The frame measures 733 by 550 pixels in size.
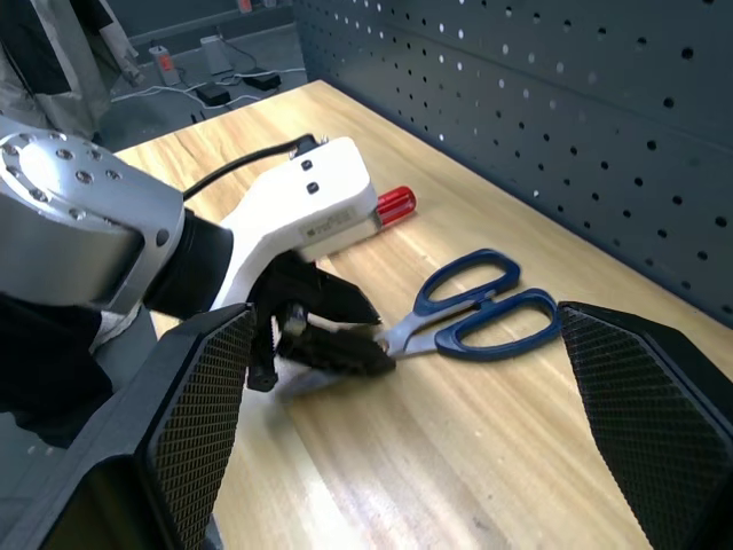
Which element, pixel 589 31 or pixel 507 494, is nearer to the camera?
pixel 507 494

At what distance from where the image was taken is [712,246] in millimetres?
239

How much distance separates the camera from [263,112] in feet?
1.783

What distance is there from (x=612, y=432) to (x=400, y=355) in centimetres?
19.1

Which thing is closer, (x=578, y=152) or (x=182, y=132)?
(x=578, y=152)

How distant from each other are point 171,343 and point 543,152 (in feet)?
0.991

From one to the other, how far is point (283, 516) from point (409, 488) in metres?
0.062

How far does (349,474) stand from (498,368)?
0.101 meters

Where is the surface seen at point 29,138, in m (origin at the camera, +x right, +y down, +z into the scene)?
(-0.118, -0.049, 0.159)

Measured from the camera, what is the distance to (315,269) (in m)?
0.219

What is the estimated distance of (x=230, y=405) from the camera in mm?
87

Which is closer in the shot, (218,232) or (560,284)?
(218,232)

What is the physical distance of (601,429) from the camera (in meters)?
0.086

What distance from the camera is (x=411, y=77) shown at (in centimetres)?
41.5

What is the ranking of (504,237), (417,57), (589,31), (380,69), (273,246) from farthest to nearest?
1. (380,69)
2. (417,57)
3. (504,237)
4. (589,31)
5. (273,246)

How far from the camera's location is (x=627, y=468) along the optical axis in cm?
7.8

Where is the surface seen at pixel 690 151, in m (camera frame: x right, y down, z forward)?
(0.167, -0.063, 0.227)

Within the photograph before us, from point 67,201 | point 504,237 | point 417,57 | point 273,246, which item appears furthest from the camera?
point 417,57

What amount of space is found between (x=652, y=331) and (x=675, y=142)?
0.680 ft

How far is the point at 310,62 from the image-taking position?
602 mm

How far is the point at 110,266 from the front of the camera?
0.167 m

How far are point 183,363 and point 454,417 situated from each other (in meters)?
0.195

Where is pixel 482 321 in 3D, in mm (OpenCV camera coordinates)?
(74, 28, 276)
